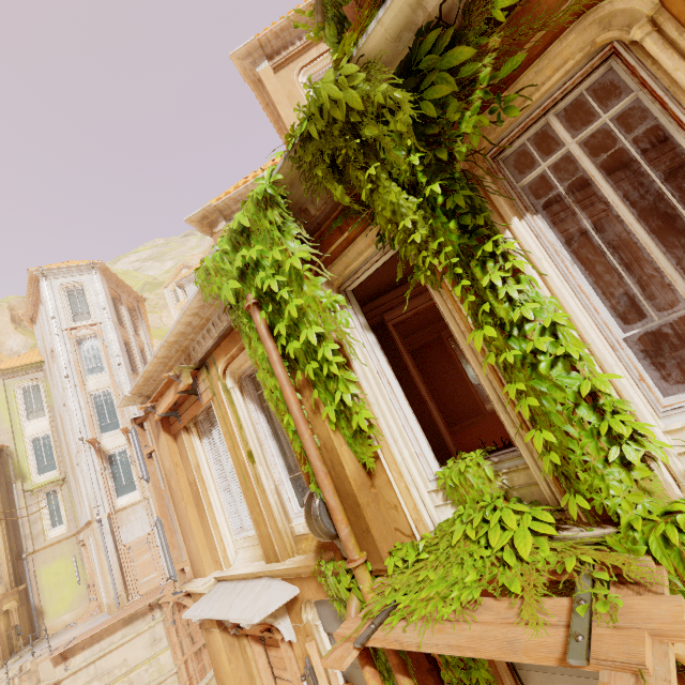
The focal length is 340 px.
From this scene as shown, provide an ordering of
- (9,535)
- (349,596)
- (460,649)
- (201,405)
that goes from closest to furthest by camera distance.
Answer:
(460,649) → (349,596) → (201,405) → (9,535)

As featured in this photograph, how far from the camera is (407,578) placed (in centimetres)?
332

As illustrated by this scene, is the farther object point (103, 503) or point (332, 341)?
point (103, 503)

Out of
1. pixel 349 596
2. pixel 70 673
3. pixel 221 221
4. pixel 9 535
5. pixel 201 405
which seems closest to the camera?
pixel 349 596

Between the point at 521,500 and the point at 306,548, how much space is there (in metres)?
3.69

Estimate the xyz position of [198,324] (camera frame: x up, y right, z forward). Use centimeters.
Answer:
(32, -260, 618)

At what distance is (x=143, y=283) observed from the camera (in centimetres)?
5878

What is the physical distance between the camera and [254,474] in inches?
237

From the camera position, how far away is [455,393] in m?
12.7

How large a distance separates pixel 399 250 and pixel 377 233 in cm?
39

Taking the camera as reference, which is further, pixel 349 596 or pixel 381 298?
pixel 381 298

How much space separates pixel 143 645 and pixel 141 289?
52.4 m

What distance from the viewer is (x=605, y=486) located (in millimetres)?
2508

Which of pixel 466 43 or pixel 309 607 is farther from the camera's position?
pixel 309 607

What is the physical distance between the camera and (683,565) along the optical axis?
7.15ft

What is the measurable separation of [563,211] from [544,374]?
584 centimetres

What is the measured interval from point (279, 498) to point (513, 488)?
402 centimetres

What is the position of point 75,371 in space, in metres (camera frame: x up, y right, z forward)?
(-1.81, -16.39, 21.02)

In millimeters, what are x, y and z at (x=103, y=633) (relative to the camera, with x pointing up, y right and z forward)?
(-13104, -10788, 15445)

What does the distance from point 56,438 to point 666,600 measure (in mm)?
30969

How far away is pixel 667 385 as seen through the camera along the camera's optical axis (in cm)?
552

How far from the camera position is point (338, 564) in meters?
4.16

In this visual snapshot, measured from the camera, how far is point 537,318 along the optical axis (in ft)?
9.24
